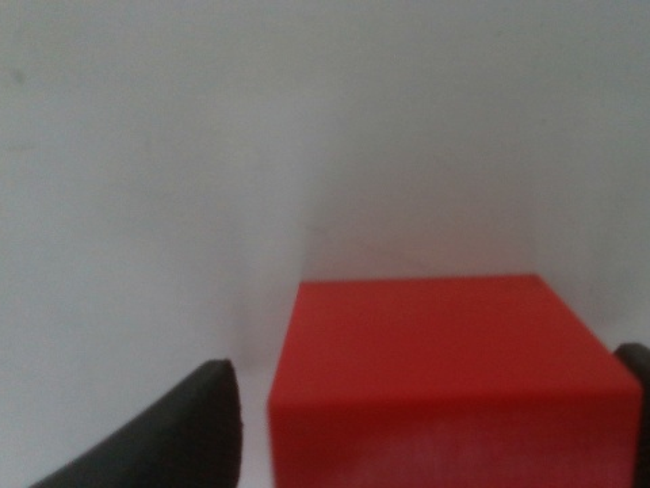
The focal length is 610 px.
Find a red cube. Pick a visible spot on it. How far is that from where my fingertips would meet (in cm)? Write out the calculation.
Where the fingertips would meet: pixel (431, 404), depth ≈ 11.9 cm
Red cube: pixel (452, 387), depth ≈ 9.8 cm
Forward = object depth - fingertip depth = 9.8 - 11.9 = -2.1 cm
Right of the fingertips ≈ 0.3 cm
Down from the fingertips ≈ -0.8 cm
Total distance = √(forward² + right² + down²) = √((-2.1)² + 0.3² + (-0.8)²) = 2.3 cm
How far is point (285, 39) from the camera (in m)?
0.131
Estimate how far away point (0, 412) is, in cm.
13.6
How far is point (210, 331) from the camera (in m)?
0.138
